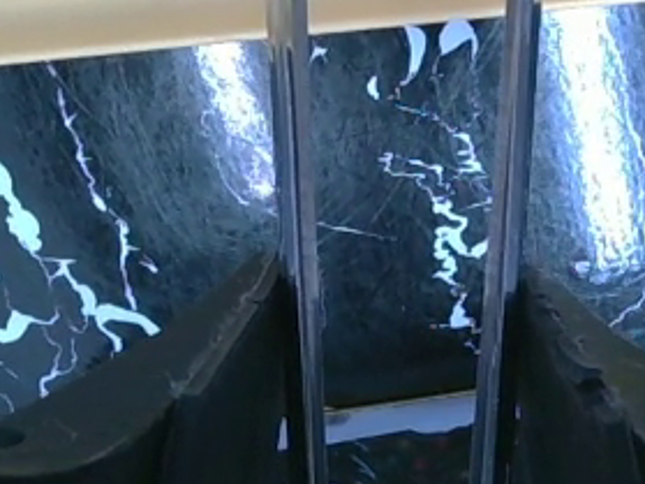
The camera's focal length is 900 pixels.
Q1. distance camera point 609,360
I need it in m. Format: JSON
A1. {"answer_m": 0.099}

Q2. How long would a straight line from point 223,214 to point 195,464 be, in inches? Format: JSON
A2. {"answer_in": 6.3}

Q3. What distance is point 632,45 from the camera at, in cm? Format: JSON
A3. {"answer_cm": 21.1}

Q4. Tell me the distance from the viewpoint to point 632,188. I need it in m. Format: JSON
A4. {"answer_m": 0.229}

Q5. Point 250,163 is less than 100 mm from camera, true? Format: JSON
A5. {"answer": false}

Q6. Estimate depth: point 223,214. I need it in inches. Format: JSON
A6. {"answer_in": 9.7}

